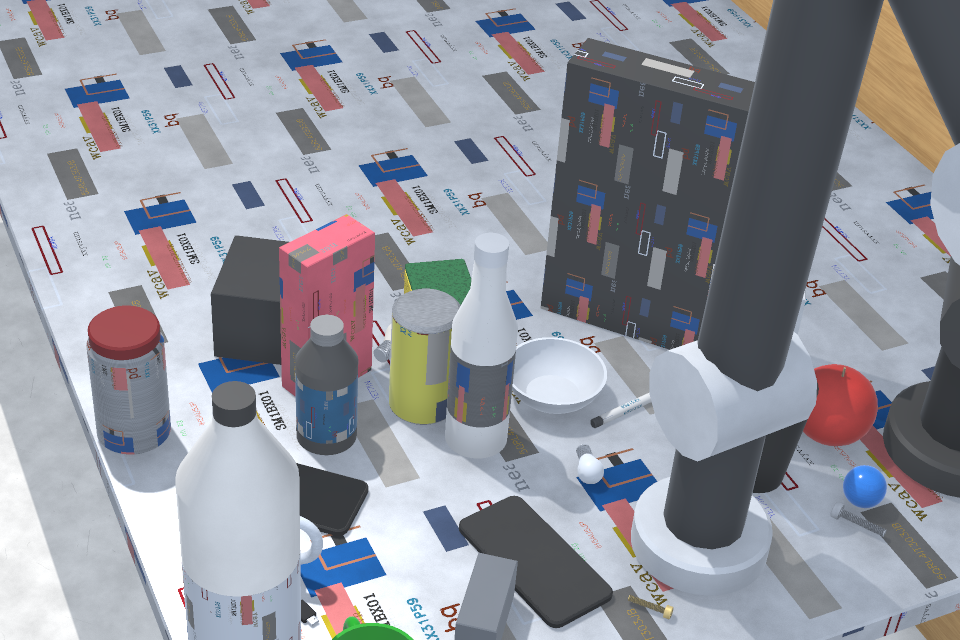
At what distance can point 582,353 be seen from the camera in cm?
159.8

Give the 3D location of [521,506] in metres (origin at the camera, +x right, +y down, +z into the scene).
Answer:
(0.038, 0.170, 1.451)

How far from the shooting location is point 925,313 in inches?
68.07

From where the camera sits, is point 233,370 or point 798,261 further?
point 233,370

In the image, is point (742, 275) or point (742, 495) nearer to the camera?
point (742, 275)

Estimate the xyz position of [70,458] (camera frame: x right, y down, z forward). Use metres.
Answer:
(-0.605, 0.205, 2.352)

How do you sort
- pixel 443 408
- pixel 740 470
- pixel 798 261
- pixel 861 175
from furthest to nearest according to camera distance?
pixel 861 175 > pixel 443 408 > pixel 740 470 > pixel 798 261

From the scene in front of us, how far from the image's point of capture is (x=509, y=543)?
1.41 m

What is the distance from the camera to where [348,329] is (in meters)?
1.53

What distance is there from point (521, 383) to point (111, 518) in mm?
910

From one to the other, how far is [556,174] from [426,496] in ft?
1.16

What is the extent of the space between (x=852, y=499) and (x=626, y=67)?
0.46 meters

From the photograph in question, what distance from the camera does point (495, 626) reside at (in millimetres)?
1290

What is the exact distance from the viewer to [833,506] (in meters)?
1.47

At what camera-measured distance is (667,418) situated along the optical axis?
1322mm

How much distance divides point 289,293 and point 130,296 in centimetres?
26.2

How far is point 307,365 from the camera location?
1443 millimetres
